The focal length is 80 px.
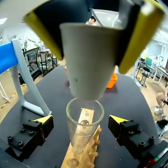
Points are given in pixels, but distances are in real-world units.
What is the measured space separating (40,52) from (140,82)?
320.1cm

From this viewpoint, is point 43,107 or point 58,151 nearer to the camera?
point 58,151

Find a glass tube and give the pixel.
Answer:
(84, 128)

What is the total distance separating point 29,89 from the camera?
17.5cm

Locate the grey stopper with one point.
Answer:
(89,59)

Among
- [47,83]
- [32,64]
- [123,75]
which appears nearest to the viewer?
[47,83]

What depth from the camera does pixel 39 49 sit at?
219.0 cm

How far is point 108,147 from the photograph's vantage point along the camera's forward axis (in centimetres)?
16.0

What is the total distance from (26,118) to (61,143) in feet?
0.551

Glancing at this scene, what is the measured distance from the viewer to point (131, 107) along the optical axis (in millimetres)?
307

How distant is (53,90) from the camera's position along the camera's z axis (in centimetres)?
37.4

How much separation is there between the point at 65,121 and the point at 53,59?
2.655 metres

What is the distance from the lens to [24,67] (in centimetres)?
14.9

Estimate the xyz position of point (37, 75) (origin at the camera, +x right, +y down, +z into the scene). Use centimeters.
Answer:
(-80.5, -14.9, 115.3)

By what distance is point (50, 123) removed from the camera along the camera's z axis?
0.091 m

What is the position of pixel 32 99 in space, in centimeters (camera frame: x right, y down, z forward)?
(-24.3, 7.1, 30.0)

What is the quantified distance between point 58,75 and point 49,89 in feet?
0.500

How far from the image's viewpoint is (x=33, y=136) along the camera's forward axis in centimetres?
4.6

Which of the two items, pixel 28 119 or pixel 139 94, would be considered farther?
pixel 139 94
